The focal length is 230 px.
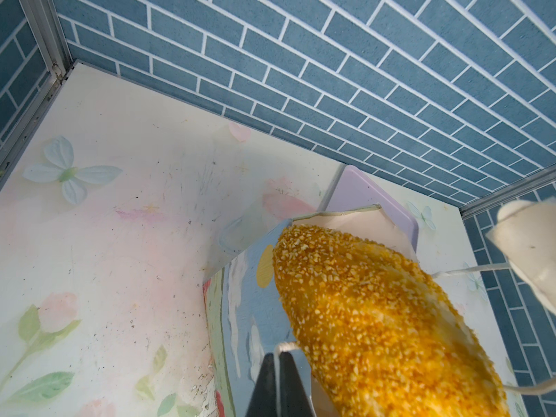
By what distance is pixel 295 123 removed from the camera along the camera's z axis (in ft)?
1.910

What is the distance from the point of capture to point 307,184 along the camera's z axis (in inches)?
22.12

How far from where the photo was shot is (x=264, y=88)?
508 millimetres

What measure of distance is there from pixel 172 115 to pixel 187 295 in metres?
0.350

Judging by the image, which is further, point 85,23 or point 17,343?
point 85,23

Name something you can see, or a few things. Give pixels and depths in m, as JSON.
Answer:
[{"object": "butterfly", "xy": [68, 173], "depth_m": 0.376}]

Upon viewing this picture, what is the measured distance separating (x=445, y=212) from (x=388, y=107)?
0.474 metres

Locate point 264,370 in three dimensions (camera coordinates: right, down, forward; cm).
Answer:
(-0.5, 5.3, 7.8)

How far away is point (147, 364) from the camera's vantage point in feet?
1.002

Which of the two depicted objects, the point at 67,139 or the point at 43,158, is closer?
the point at 43,158

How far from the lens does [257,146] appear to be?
0.566m

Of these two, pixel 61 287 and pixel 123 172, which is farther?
pixel 123 172

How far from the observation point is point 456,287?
2.145ft

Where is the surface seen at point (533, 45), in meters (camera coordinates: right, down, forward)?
(0.445, -0.265, 0.436)

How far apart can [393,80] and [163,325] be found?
0.585 metres

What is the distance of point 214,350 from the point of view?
287 mm

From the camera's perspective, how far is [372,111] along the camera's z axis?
0.548 m

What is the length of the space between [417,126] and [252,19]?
427 millimetres
